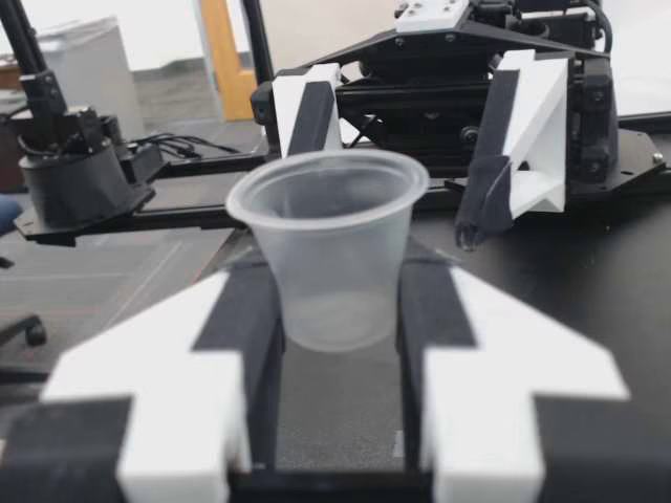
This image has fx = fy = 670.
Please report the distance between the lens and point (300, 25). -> It's 33.9in away.
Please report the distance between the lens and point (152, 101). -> It's 177.0in away.
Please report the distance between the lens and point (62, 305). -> It's 86.3in away.
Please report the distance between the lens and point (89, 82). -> It's 120.4in away.
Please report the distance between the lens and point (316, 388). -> It's 16.3in away.
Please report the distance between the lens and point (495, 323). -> It's 3.1in away.
